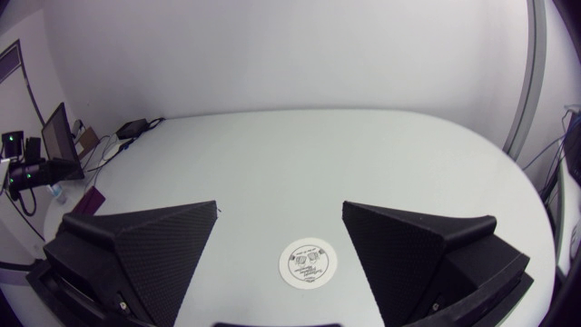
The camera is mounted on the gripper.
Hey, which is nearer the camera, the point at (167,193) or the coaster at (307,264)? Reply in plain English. Looking at the point at (167,193) and the coaster at (307,264), the camera sits closer to the coaster at (307,264).
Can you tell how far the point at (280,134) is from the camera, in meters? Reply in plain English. From the lens, the point at (280,134) is about 0.656 meters away.
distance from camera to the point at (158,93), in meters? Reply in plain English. The point at (158,93) has a depth from the camera of 0.894 meters.
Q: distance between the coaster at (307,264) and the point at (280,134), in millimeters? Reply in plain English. The distance separating the coaster at (307,264) and the point at (280,134) is roughly 422 millimeters.
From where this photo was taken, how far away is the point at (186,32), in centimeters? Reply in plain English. The point at (186,32) sits 64.4 centimeters from the camera.
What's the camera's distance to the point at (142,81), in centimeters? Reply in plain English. Seen from the camera, the point at (142,81) lies at a depth of 86.3 centimeters.
